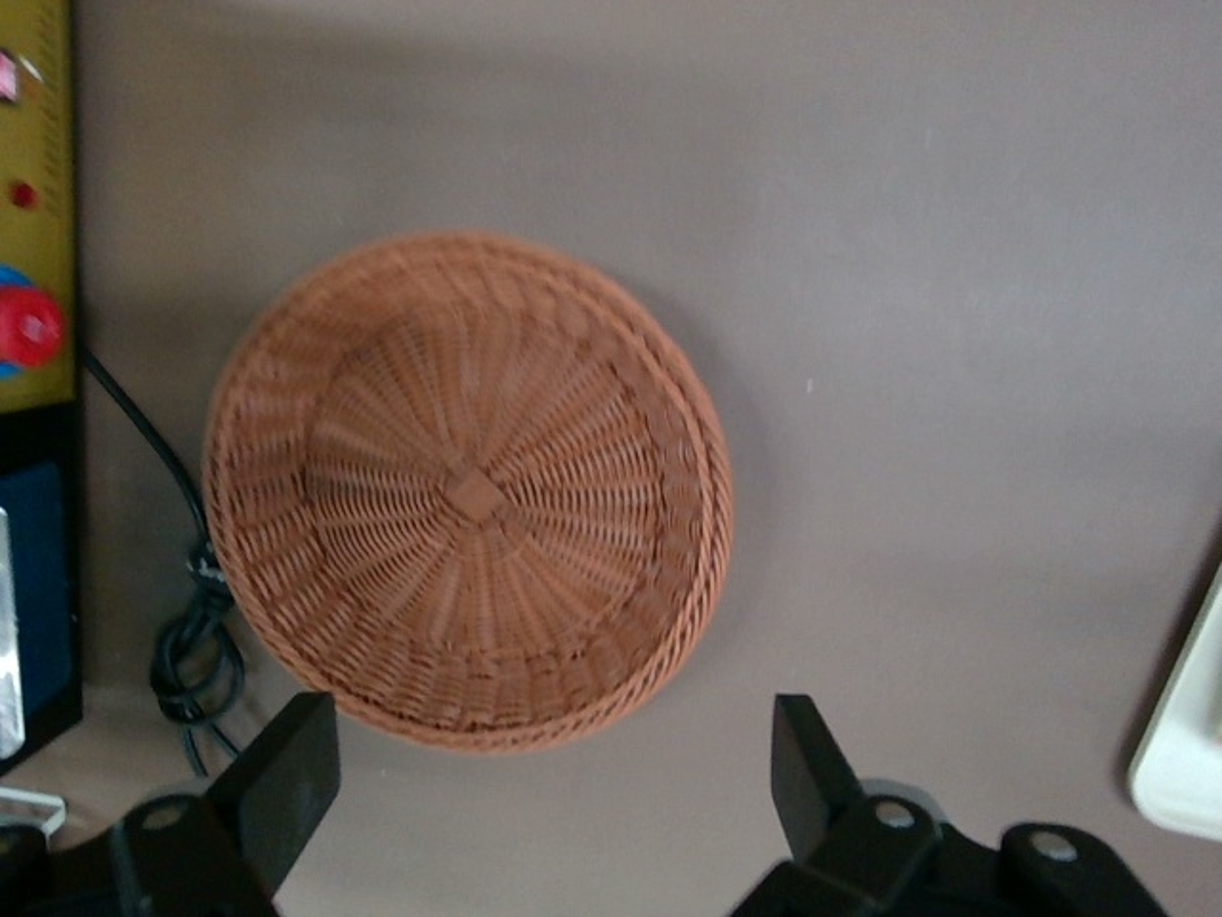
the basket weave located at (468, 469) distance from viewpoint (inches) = 17.2
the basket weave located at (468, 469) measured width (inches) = 11.4
